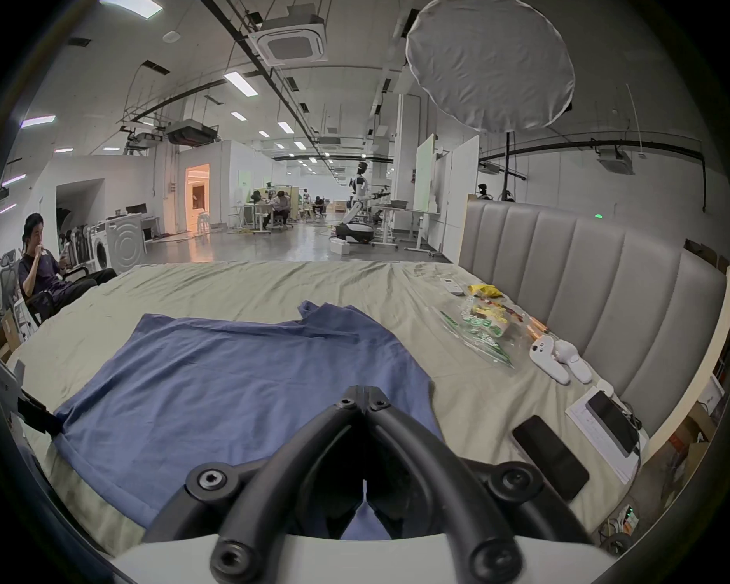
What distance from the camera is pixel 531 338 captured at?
0.465m

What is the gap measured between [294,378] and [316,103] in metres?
7.660

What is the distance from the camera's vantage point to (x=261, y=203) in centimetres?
513.7

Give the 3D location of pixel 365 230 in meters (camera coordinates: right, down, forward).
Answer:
(0.004, -1.134, 3.959)

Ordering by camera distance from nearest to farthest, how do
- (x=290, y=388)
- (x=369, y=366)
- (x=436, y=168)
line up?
(x=290, y=388) < (x=369, y=366) < (x=436, y=168)

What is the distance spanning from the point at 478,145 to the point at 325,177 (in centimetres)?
534.7

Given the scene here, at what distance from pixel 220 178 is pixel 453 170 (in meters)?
6.315

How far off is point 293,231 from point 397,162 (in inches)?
120.34

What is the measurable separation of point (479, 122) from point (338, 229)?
323.0cm

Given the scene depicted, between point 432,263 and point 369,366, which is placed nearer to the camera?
point 369,366

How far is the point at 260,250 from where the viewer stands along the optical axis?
10.704ft

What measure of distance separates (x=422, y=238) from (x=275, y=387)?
461.0 cm

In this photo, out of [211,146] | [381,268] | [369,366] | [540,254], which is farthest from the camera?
[211,146]

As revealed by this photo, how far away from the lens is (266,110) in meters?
4.739

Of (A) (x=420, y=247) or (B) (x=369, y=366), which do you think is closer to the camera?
(B) (x=369, y=366)

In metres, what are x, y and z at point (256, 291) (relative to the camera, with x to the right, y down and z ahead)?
(-0.340, -0.004, 0.640)

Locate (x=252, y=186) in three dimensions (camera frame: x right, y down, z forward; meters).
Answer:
(-3.598, -3.399, 5.988)

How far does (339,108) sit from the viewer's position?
5.279 metres

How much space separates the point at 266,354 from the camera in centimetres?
38.3

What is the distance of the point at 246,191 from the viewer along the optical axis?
19.245 feet

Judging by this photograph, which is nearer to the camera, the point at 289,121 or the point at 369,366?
the point at 369,366

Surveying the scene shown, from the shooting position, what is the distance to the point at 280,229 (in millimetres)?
5151

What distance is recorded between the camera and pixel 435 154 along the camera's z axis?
136.60 inches
